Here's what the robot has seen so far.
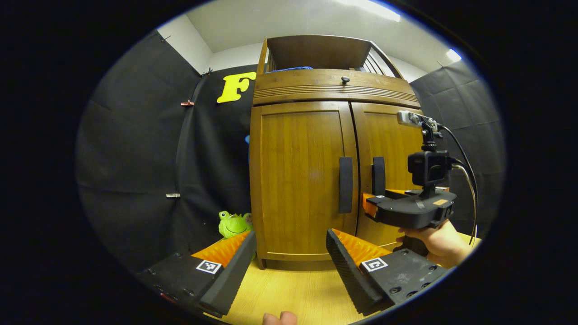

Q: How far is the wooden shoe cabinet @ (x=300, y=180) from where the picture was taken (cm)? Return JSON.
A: {"value_cm": 37.1}
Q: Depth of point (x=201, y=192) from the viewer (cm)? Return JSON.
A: {"value_cm": 83.1}
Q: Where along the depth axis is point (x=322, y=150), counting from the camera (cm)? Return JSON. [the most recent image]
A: {"value_cm": 36.9}
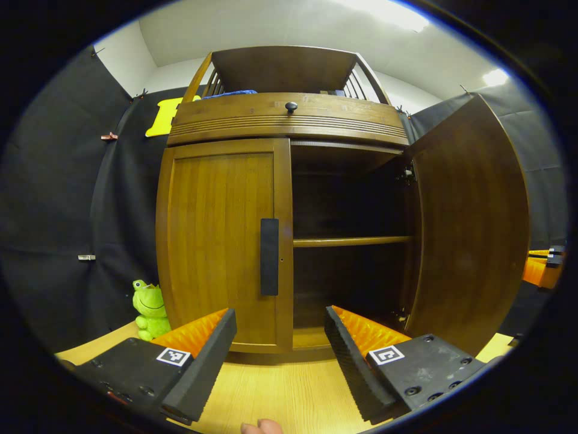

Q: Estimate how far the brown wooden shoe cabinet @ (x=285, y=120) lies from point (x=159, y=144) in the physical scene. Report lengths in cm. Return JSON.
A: {"value_cm": 79.5}
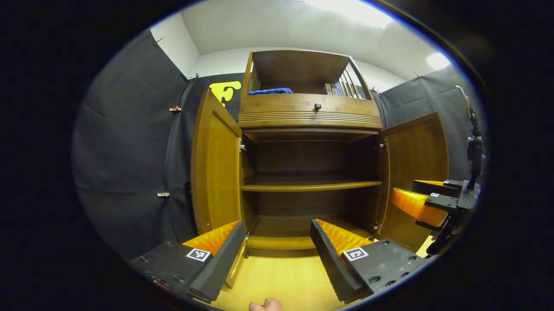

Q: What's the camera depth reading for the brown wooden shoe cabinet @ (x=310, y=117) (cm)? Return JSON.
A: {"value_cm": 47.8}
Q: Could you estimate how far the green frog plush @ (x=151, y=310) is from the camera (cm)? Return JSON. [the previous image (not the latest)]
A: {"value_cm": 39.3}
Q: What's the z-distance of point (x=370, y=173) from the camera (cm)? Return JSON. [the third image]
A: {"value_cm": 53.1}
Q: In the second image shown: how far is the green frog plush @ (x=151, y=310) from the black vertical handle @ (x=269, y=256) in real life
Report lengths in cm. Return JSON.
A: {"value_cm": 44.1}
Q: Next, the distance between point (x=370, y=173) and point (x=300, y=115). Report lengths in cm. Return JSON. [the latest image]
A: {"value_cm": 43.7}
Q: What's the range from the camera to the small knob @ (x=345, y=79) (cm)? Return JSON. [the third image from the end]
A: {"value_cm": 35.1}
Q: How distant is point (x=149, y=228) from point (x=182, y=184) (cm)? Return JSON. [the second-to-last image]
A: {"value_cm": 61.7}
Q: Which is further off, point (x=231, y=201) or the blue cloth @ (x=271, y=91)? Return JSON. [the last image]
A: {"value": "blue cloth @ (x=271, y=91)"}
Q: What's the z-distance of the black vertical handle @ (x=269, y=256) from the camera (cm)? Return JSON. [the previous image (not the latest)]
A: {"value_cm": 32.1}
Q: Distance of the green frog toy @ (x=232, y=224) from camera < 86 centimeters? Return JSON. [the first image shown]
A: {"value": true}
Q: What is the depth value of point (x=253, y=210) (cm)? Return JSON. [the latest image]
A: {"value_cm": 68.9}
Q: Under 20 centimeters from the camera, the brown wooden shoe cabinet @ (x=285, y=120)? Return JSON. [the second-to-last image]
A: {"value": false}
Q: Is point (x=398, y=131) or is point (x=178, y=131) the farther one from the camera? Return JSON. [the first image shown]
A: {"value": "point (x=178, y=131)"}
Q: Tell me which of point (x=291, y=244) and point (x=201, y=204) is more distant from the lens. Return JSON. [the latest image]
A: {"value": "point (x=291, y=244)"}
